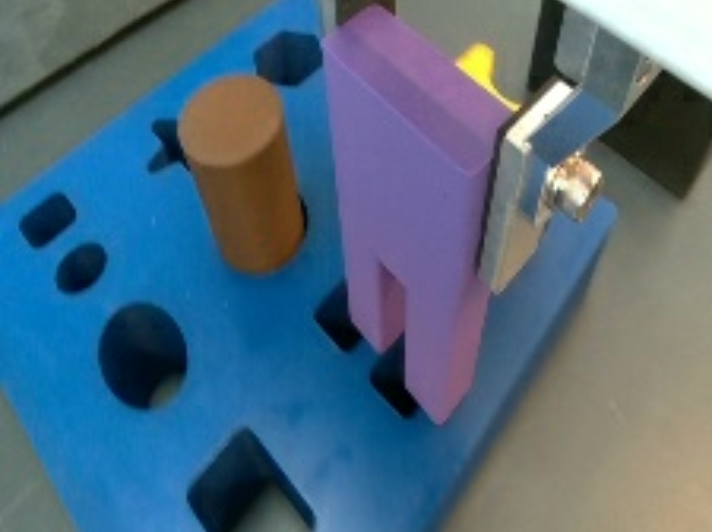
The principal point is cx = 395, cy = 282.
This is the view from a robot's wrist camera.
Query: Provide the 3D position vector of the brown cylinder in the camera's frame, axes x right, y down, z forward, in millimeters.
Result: (-60, -40, 187)
